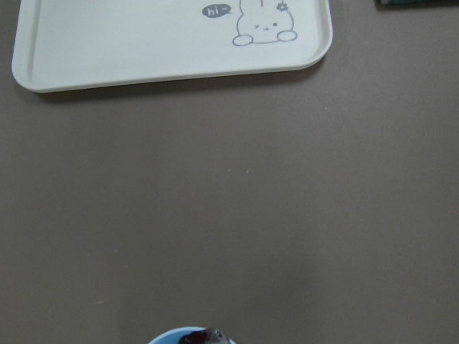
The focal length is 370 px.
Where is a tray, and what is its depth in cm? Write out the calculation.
Position in the image: (75, 44)
Edges: (14, 46), (328, 46)
Apparent span = 328 - 14 = 314 px
Physical span: about 31.0 cm
Distance from the camera = focal length * physical span / apparent span = 370 * 31.0 / 314 = 36.5 cm
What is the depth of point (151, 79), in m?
0.346
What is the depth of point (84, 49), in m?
0.372
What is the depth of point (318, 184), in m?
0.307
